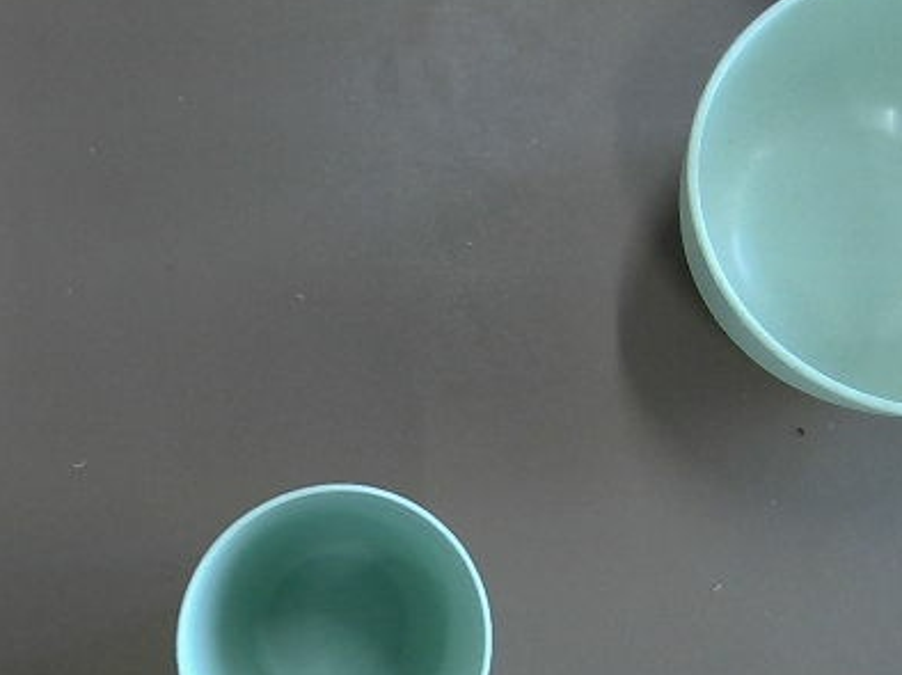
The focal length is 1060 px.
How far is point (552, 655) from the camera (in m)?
0.337
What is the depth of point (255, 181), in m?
0.359
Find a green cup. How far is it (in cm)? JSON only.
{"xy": [333, 641], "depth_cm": 33.6}
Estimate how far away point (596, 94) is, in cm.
36.1
